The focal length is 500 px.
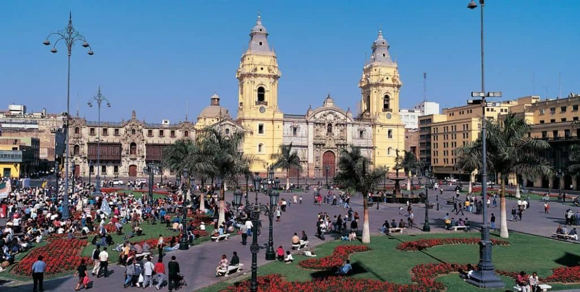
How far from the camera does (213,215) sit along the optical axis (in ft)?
113

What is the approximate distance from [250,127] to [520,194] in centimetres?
4019

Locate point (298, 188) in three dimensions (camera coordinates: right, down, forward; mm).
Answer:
(1064, 5113, 61156)

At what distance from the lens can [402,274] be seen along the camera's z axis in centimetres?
1806

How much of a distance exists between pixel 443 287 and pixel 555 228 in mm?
17905

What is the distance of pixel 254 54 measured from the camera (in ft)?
258

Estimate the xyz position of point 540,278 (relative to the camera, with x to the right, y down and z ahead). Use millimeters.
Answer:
(8565, 4539, 17250)

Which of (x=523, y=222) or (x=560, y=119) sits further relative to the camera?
(x=560, y=119)

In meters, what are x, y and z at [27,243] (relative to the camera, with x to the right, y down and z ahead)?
(-12.00, 4.43, 23.02)

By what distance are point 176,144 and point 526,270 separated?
31.3 m

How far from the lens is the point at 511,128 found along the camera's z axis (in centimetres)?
2578

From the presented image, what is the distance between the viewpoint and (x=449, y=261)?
20469 millimetres

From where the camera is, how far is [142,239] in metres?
25.6

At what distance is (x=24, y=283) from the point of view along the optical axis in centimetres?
1717

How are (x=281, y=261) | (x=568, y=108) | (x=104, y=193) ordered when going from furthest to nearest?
(x=568, y=108)
(x=104, y=193)
(x=281, y=261)

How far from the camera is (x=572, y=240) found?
25.6 metres

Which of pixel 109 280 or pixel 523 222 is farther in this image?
pixel 523 222

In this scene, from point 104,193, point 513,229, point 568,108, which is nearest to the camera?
point 513,229

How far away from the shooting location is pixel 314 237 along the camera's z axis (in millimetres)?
27047

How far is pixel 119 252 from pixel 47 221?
8.52m

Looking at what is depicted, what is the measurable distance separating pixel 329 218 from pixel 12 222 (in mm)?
19171

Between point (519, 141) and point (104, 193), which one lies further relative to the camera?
point (104, 193)

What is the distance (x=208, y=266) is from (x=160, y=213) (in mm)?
14041
